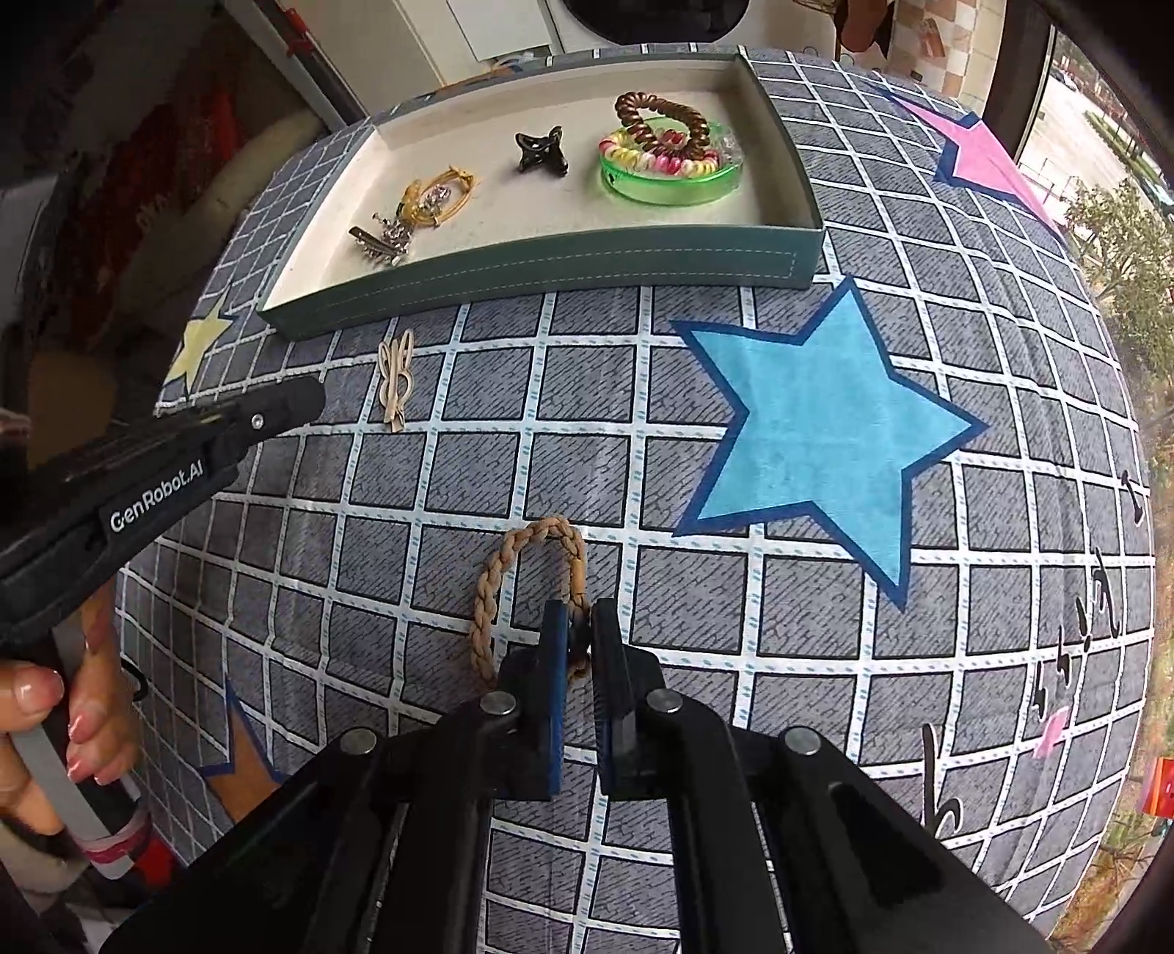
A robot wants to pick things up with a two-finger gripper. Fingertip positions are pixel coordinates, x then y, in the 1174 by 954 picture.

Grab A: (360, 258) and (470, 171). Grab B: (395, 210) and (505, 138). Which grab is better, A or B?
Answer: A

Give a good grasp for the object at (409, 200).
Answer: [[360, 258], [479, 176]]

